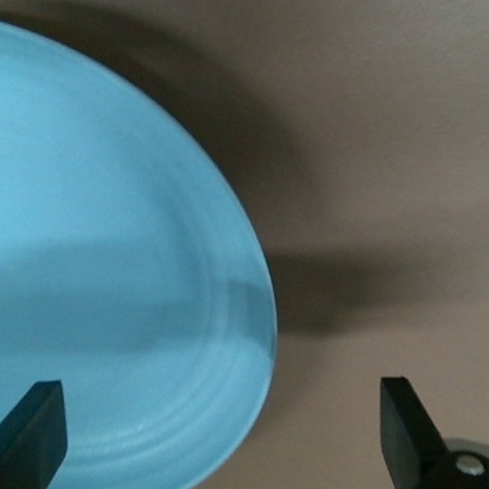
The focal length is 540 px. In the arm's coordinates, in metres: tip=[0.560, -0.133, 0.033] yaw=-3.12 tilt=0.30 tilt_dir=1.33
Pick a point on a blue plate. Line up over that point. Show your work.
Blue plate: pixel (24, 226)
Where the gripper would land: (237, 312)
Error right in the picture ~ -0.078 m
Error up in the picture ~ 0.031 m
Picture right, in the arm's axes = (cos(yaw), sin(yaw)) = (cos(-3.12), sin(-3.12)) = (-1.000, -0.022)
Picture up, in the arm's axes = (-sin(yaw), cos(yaw)) = (0.022, -1.000)
Move = error right * picture right + error up * picture up = -0.078 * (-1.000, -0.022) + 0.031 * (0.022, -1.000) = (0.079, -0.029) m
New position = tip + move = (0.560, -0.133) + (0.079, -0.029) = (0.639, -0.162) m
Length of the move = sqrt(0.079**2 + (-0.029)**2) = 0.084 m
Lined up already (within 0.02 m)? 0.084 >= 0.02, so no
